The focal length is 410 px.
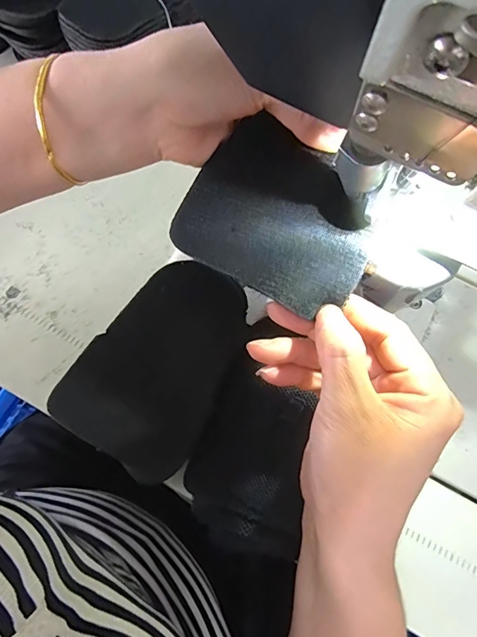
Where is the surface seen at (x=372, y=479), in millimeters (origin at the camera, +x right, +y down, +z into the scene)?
(56, 68, 175)

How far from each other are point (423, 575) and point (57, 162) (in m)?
0.40

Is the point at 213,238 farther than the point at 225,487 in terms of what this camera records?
No

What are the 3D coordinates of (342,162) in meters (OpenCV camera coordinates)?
(0.046, -0.070, 0.186)

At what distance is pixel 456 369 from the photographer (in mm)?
377

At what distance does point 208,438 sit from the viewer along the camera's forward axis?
0.984 ft

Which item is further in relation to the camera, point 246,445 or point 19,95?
point 246,445

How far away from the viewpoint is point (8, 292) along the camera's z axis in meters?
0.39

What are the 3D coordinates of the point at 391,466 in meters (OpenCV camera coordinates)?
(0.065, 0.063, 0.175)

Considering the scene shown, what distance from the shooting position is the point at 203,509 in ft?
0.94

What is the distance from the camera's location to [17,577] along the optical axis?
200 mm

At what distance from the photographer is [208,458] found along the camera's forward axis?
0.29 meters

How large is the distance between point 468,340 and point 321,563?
0.28 m

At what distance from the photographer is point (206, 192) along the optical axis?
0.22 metres

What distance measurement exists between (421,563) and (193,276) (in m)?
0.30

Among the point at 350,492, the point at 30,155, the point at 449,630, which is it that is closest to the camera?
the point at 350,492

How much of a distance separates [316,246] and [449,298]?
24.0cm

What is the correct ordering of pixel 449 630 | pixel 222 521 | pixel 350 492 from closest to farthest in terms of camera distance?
1. pixel 350 492
2. pixel 222 521
3. pixel 449 630

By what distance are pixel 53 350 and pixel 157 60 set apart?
0.27 metres

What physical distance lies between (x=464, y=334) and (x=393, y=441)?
253 mm

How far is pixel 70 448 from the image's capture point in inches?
18.24

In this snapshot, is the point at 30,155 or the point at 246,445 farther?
the point at 246,445

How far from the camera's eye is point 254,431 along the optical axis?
29.8cm
